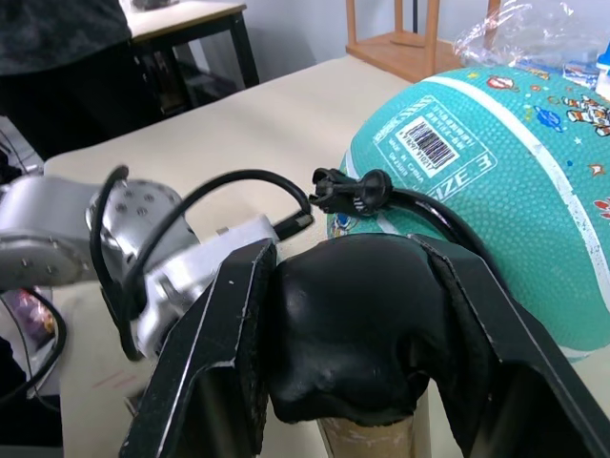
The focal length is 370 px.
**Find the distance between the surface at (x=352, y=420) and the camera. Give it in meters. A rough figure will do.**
0.06 m

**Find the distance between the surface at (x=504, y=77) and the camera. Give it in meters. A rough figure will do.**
0.17 m

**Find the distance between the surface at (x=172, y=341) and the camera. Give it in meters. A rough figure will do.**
0.06 m

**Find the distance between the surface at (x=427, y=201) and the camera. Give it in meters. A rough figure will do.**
0.13 m

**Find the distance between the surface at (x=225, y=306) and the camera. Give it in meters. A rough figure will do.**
0.07 m

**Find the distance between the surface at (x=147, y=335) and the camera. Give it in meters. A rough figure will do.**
0.16 m

